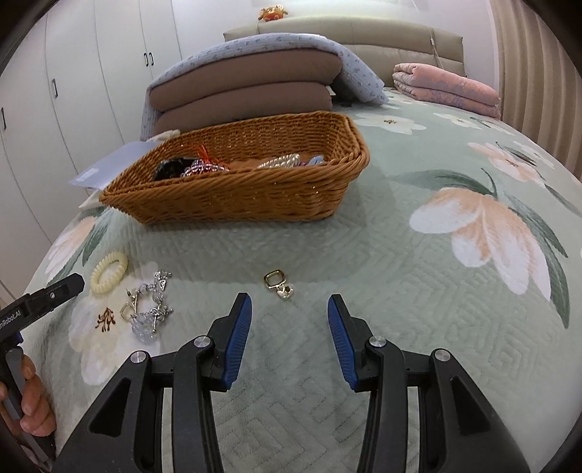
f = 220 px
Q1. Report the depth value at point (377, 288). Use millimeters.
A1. 137 millimeters or so.

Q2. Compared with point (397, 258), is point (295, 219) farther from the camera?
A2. Yes

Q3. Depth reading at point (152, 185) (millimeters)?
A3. Its depth is about 164 millimeters.

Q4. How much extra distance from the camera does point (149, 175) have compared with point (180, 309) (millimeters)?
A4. Approximately 114 millimeters.

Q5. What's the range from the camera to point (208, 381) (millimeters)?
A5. 61 millimeters.

